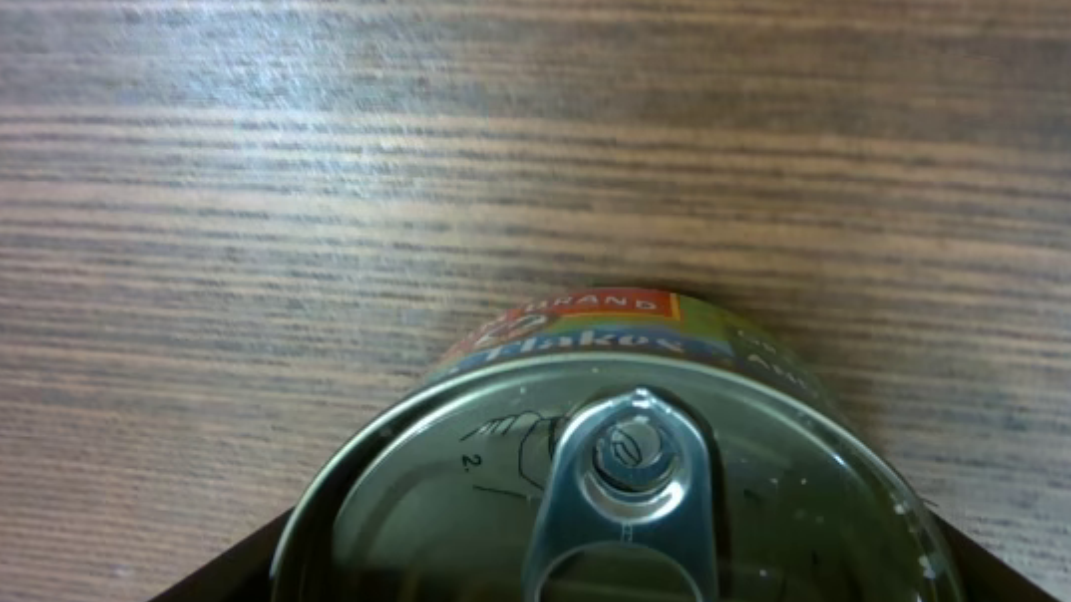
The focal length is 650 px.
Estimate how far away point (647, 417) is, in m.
0.068
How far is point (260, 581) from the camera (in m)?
0.068
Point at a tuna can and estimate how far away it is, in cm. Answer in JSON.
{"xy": [619, 487], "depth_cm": 6.9}
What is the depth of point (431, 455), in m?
0.070
